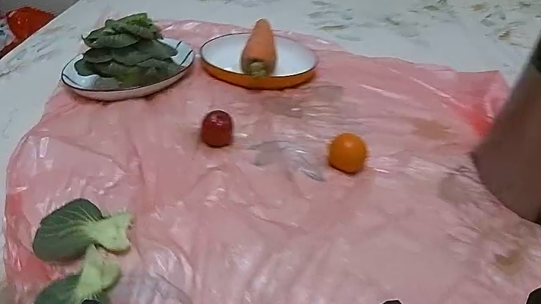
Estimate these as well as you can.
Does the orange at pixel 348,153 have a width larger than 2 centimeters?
yep
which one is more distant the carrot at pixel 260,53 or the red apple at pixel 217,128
the carrot
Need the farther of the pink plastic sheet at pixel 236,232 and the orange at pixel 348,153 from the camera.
the orange
